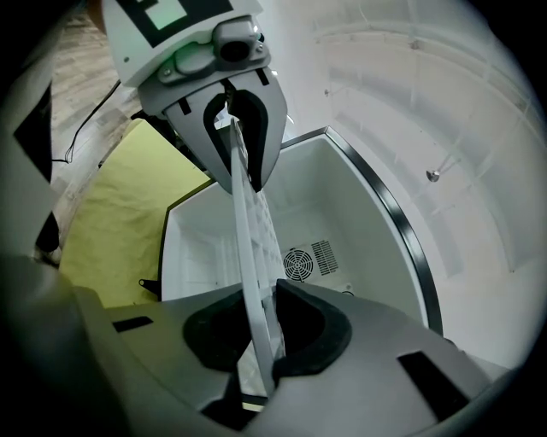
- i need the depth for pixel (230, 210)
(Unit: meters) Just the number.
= 0.336
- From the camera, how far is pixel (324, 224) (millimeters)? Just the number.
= 357
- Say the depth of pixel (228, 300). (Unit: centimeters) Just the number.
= 6.4
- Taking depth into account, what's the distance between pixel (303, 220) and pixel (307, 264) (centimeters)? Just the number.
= 12.7
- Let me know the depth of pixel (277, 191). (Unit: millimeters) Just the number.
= 327
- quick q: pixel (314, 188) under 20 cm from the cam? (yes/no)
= No
